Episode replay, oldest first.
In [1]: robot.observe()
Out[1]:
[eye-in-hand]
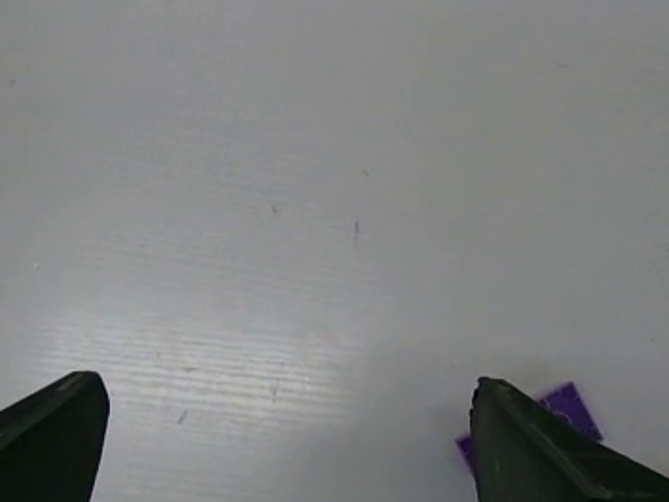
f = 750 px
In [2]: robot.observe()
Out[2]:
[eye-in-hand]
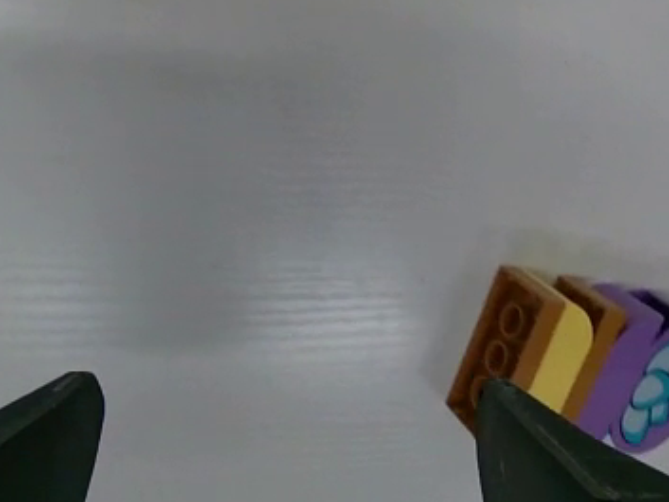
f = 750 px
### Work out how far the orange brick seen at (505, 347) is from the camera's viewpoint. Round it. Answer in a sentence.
The orange brick seen at (505, 347) is at a depth of 0.28 meters.

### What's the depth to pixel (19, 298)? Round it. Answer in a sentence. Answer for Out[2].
Pixel (19, 298) appears at a camera distance of 0.23 meters.

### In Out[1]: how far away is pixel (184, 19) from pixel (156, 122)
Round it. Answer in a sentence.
The Euclidean distance from pixel (156, 122) to pixel (184, 19) measures 0.06 meters.

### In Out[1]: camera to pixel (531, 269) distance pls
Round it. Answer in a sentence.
From where the picture was taken, pixel (531, 269) is about 0.39 meters away.

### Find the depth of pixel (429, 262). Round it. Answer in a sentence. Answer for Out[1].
Looking through the camera, pixel (429, 262) is about 0.39 meters away.

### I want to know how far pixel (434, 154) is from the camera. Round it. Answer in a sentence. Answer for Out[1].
The image puts pixel (434, 154) at a depth of 0.40 meters.

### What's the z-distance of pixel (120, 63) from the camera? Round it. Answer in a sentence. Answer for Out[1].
Seen from the camera, pixel (120, 63) lies at a depth of 0.42 meters.

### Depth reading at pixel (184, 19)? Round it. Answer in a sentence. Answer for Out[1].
The estimated depth of pixel (184, 19) from the camera is 0.42 meters.

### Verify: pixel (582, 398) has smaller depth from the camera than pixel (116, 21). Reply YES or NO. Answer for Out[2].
NO

